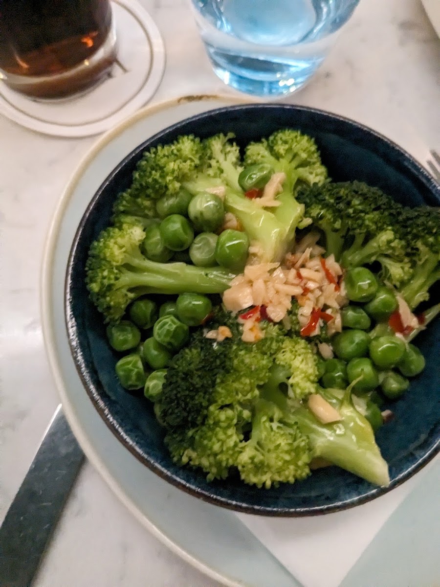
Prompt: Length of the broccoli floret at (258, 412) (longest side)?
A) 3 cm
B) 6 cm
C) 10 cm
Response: B

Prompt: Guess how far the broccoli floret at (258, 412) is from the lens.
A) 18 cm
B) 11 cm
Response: A

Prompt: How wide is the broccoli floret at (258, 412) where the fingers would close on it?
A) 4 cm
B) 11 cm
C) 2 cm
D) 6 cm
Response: A

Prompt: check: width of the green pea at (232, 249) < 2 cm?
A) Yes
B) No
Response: A

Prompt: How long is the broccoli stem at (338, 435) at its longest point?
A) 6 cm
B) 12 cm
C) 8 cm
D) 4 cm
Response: D

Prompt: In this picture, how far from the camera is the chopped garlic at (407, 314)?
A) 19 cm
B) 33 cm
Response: A

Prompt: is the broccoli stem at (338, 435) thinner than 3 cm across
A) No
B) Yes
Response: B

